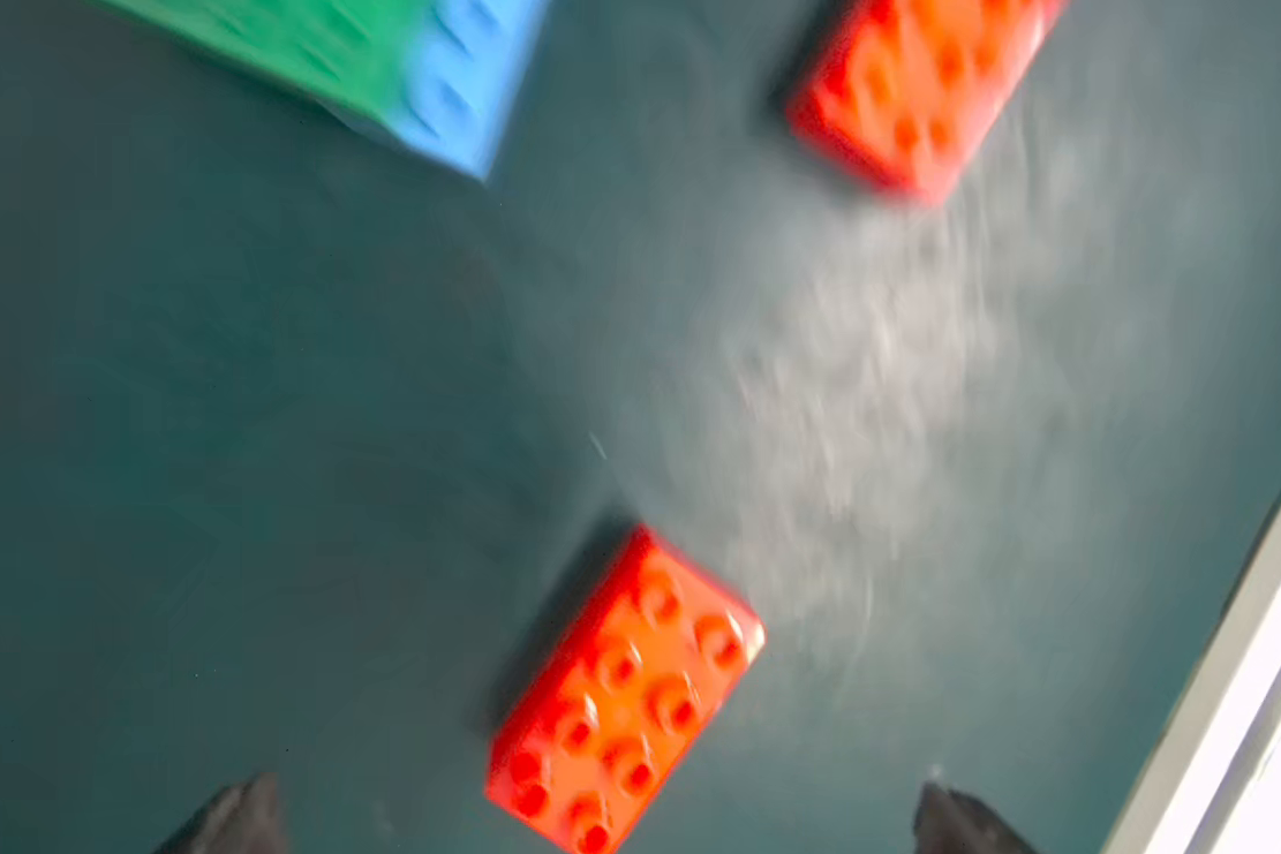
Q1. Say the depth of the red lego brick near 661,644. Roughly is fine. Tell me briefly.
A1. The range from the camera to the red lego brick near 661,644 is 169 mm.

Q2. Compute the real length of the red lego brick near 661,644. Roughly is fine. Tell me briefly.
A2. The estimated length of the red lego brick near 661,644 is 63 mm.

Q3. How broad is the red lego brick near 661,644? Roughly is fine. Tell me briefly.
A3. The span of the red lego brick near 661,644 from edge to edge is 35 mm.

